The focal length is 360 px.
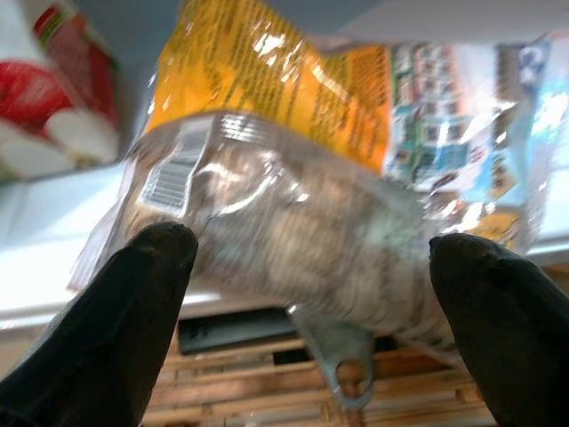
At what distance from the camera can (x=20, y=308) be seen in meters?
0.136

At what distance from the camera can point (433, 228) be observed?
0.127m

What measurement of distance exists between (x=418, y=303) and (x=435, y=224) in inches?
1.27

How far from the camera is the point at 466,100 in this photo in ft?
0.481

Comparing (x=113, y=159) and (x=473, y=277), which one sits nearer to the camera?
(x=473, y=277)

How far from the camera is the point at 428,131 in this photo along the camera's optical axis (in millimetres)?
143

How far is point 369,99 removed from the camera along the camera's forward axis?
0.149 meters

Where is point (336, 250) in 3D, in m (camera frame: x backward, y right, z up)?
(-0.113, 0.016, -0.013)

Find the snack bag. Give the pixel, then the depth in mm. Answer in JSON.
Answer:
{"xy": [293, 205], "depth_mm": 115}

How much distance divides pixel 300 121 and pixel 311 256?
5.5cm

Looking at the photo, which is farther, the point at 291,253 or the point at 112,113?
the point at 112,113

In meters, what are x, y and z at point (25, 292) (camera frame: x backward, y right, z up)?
(-0.139, -0.101, -0.032)

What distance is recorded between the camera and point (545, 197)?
0.440ft

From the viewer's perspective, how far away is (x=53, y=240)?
0.149 metres

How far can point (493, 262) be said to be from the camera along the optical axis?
0.075 m

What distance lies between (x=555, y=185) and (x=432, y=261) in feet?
0.252

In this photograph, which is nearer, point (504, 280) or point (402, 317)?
point (504, 280)

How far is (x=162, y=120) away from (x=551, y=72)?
0.555ft
